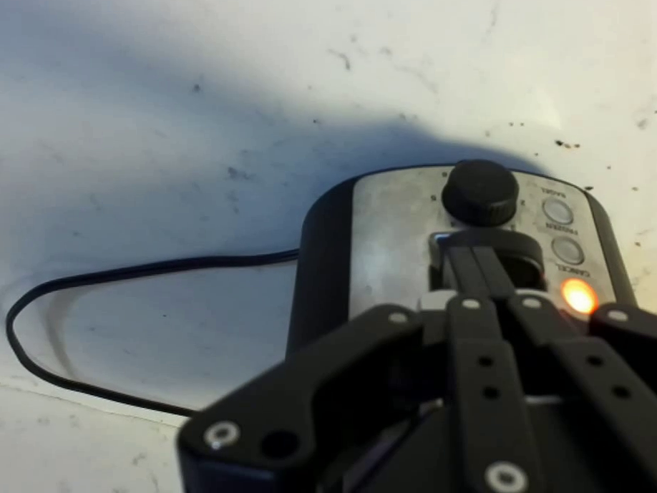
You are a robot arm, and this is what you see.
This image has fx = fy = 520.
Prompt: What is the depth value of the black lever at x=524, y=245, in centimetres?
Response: Roughly 19.0 cm.

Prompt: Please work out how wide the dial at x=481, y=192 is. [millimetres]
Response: I'd say 28 mm.

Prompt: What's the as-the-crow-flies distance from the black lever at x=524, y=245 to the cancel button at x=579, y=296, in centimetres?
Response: About 2.6 cm, straight-line.

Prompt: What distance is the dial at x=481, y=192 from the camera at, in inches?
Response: Approximately 7.6 in.

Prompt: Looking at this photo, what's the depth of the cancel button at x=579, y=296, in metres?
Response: The camera is 0.184 m from the cancel button at x=579, y=296.

